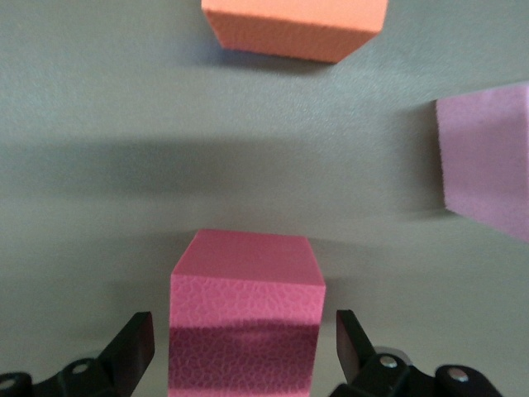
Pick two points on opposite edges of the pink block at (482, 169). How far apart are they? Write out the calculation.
Physical size ≈ 5.5 cm
Edges: (482, 91), (482, 222)
Size in pixels = 222 − 91 = 131 px
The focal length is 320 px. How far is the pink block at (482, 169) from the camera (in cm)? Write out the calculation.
Depth = focal length × physical size / size in pixels = 320 × 5.5 / 131 = 13.4 cm
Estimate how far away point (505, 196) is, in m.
0.12
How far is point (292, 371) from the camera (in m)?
0.13
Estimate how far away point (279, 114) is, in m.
0.16
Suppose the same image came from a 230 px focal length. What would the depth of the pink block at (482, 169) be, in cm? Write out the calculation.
Depth = focal length × physical size / size in pixels = 230 × 5.5 / 131 = 9.7 cm
